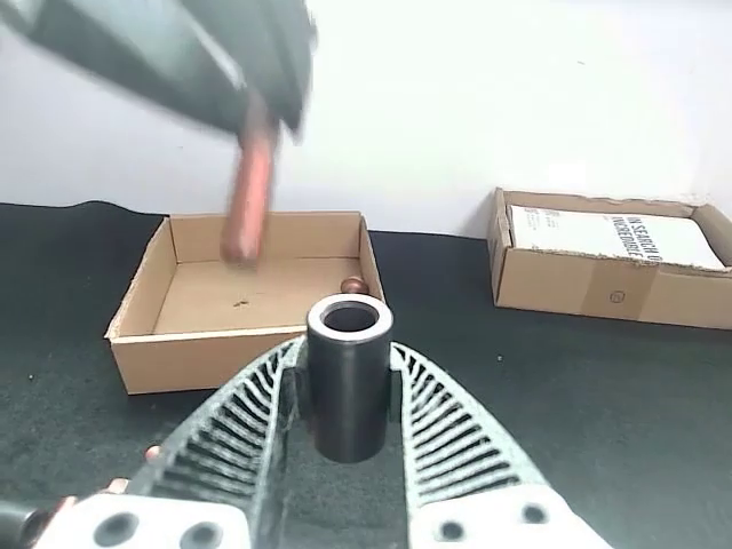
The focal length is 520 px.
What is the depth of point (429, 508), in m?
0.080
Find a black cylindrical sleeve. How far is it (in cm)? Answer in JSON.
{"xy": [349, 400], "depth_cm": 12.2}
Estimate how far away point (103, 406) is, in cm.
30.3
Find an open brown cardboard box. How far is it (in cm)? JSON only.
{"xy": [205, 355], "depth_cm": 30.1}
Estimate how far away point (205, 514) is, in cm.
7.6
